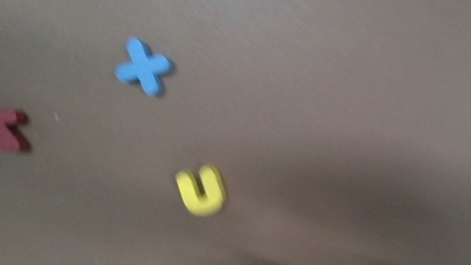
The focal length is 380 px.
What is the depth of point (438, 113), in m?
0.21
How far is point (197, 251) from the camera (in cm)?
23.3
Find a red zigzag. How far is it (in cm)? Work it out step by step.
Position in the image: (6, 132)
Opposite edges: (6, 109), (6, 150)
Span in pixels = 150 - 109 = 41 px
True span: about 2.4 cm
Distance = focal length * true span / span in pixels = 380 * 2.4 / 41 = 22.2 cm
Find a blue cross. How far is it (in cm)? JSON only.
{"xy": [144, 67], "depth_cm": 20.5}
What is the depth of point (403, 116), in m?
0.21
